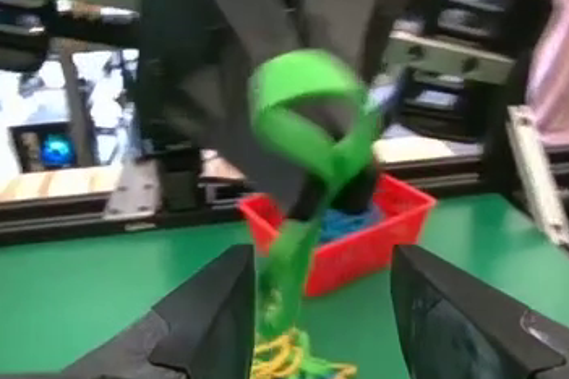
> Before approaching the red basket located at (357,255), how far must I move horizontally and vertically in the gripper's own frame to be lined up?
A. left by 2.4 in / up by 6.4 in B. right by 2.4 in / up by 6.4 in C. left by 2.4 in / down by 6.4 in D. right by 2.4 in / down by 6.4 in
D.
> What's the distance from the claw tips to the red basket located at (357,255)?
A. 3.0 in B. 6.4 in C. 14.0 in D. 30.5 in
C.
